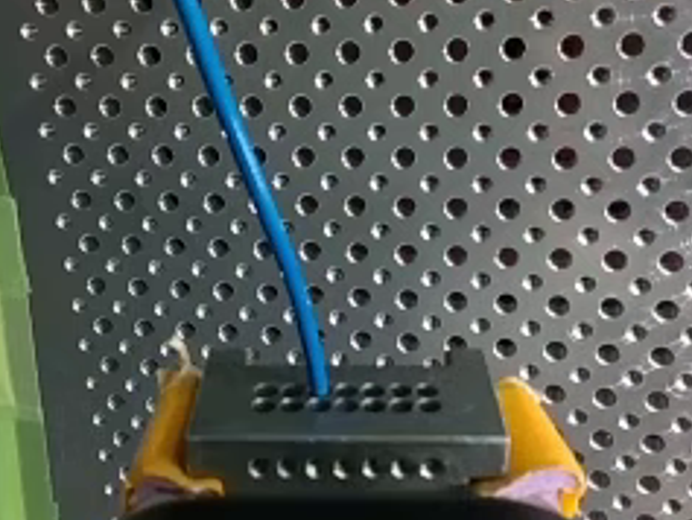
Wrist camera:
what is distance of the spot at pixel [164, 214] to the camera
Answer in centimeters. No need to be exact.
Roughly 37 centimeters.
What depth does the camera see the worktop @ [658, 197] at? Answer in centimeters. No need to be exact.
I'd estimate 33 centimeters.
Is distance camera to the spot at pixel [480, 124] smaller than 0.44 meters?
Yes.
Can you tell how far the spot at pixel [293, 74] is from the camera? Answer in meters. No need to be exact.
I'd estimate 0.34 meters.
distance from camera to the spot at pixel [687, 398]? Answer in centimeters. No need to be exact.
35 centimeters.
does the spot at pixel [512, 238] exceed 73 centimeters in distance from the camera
No.
